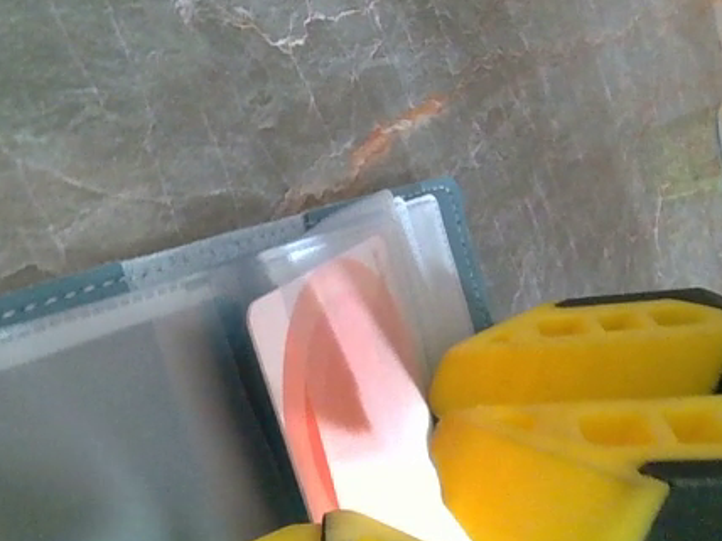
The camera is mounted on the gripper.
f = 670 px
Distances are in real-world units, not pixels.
1. What is the Euclidean distance between the spot at <93, 342> and the spot at <230, 27>?
2.7 inches
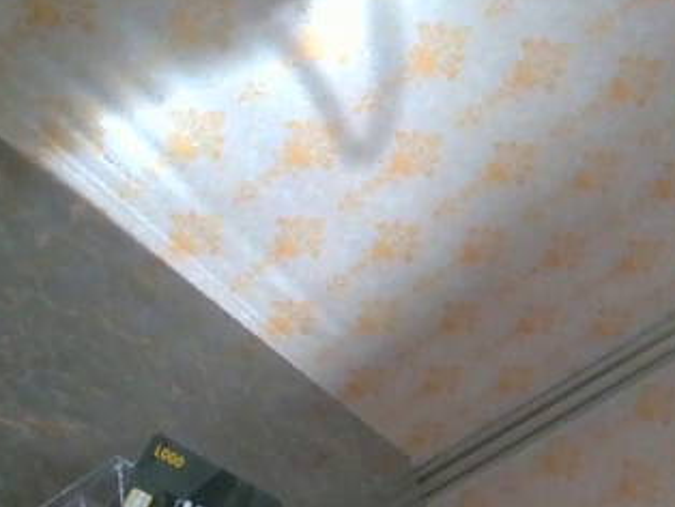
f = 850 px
2. What is the Euclidean distance between the spot at <342, 505> and the spot at <104, 293>?
11.8 inches
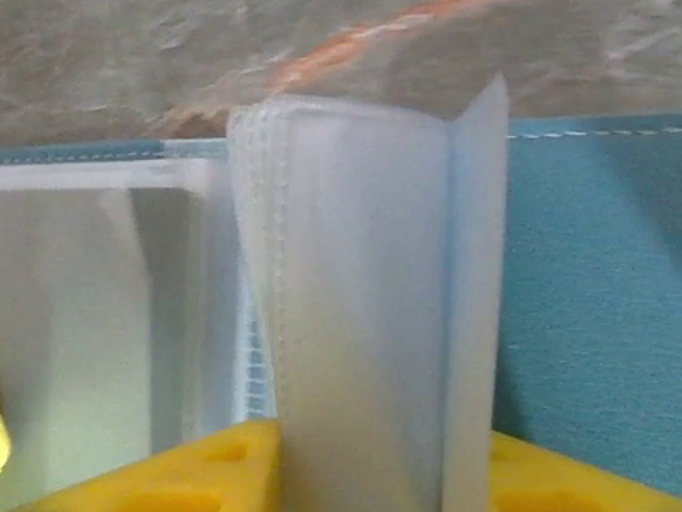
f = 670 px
3. What is the Euclidean distance between the spot at <485, 509> and the spot at <419, 11>?
3.2 inches
